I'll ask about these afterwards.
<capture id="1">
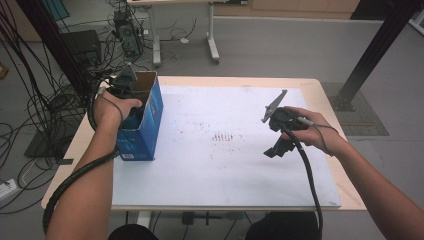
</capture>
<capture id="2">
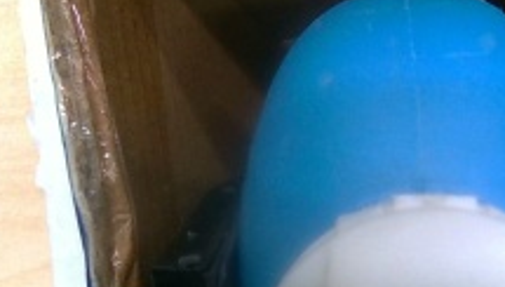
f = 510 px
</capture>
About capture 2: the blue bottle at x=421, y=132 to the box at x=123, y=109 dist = 4.0cm
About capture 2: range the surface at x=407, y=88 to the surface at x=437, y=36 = 0.9cm
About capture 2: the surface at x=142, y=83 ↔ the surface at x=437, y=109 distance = 4.3cm
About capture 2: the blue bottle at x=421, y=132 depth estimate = 6.1cm
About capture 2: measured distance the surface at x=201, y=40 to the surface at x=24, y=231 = 21.5cm
